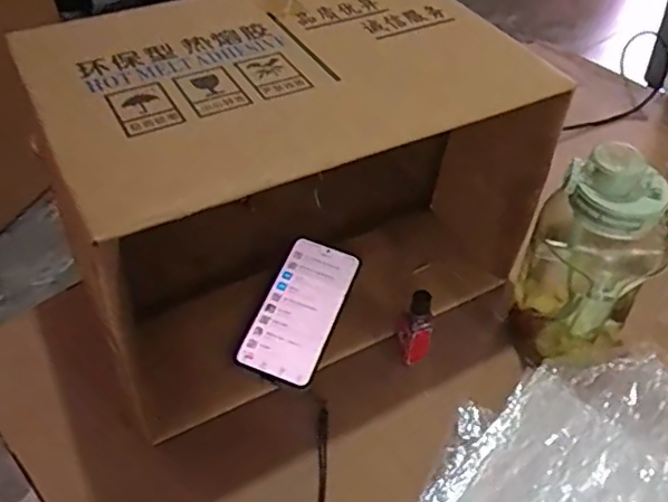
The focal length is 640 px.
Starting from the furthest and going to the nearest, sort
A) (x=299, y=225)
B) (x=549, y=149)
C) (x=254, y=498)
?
(x=299, y=225) > (x=549, y=149) > (x=254, y=498)

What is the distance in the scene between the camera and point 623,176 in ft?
1.61

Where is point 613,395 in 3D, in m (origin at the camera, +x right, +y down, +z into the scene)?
(0.242, 0.124, 0.548)

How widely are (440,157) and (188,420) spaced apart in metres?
0.36

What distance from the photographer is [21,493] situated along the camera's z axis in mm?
1219

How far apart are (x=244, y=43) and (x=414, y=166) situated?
0.22m

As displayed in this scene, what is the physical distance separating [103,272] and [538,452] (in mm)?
369

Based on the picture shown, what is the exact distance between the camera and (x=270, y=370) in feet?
1.90

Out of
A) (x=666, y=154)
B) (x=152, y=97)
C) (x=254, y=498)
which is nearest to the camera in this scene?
(x=152, y=97)

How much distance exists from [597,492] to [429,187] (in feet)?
1.13

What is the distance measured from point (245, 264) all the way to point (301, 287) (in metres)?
0.07

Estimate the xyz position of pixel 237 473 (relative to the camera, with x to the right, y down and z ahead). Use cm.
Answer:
(-8.0, 18.5, 53.4)

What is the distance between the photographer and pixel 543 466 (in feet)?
1.70

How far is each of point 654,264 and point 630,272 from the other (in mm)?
19

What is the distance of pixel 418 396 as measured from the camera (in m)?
0.59

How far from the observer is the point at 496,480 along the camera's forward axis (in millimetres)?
514

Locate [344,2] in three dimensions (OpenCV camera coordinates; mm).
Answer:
(10, -233, 601)

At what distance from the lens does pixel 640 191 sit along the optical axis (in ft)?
1.63

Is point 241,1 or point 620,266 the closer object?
point 620,266

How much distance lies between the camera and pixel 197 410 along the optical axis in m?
0.57

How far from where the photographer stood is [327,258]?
2.159 feet

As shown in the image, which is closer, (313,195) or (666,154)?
(313,195)
